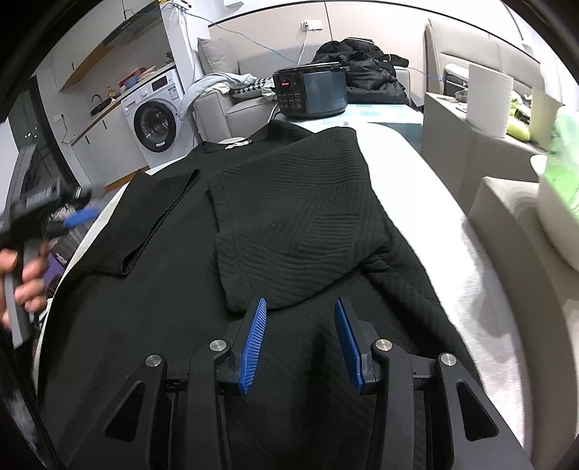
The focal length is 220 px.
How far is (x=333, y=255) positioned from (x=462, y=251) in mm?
132

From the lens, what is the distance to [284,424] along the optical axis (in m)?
0.109

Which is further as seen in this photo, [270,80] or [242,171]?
[270,80]

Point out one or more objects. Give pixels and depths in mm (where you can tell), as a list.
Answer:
- washing machine (156, 123): 1552 mm
- paper roll (489, 101)
- black knit sweater (290, 217): 206 mm
- black cooker (309, 92): 681 mm
- white tub (557, 224)
- dark coat (358, 69): 808 mm

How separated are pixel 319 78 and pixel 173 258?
79.7 centimetres

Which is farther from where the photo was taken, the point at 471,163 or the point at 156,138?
the point at 156,138

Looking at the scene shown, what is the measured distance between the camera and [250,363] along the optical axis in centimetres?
7.9

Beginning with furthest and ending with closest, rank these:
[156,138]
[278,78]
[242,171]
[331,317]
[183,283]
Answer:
[156,138] → [278,78] → [242,171] → [183,283] → [331,317]

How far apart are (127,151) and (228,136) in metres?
1.462

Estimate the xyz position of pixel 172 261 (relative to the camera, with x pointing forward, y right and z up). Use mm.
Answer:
(221, -144, -15)

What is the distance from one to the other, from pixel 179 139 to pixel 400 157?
207.9cm

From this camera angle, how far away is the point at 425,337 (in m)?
0.124

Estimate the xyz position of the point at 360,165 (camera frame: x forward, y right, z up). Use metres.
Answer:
(0.245, 0.073, 0.100)

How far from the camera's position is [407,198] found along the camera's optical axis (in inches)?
9.12

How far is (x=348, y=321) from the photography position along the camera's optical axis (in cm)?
9.5

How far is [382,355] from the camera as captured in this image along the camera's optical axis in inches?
2.79

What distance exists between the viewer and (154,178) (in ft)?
1.289

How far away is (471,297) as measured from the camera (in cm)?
14.2
